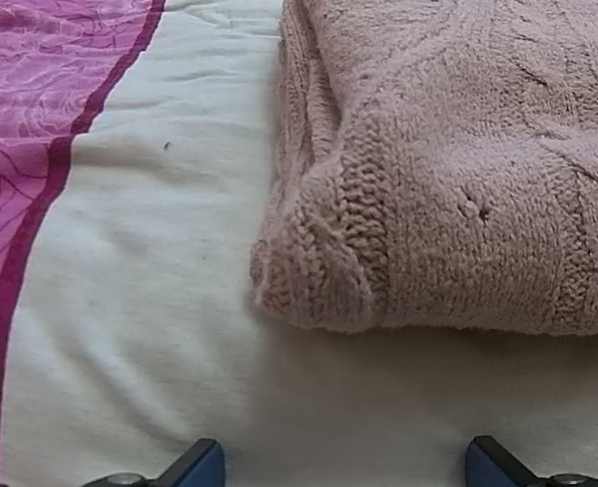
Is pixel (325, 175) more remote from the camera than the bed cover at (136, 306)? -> No
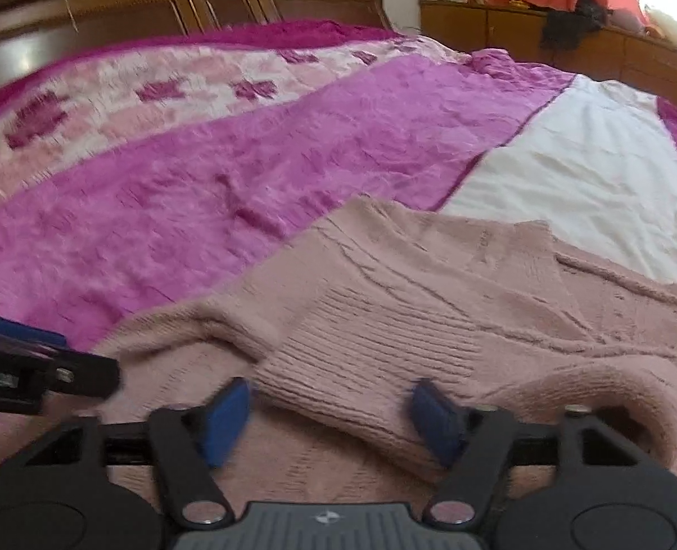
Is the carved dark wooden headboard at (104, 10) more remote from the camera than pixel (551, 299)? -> Yes
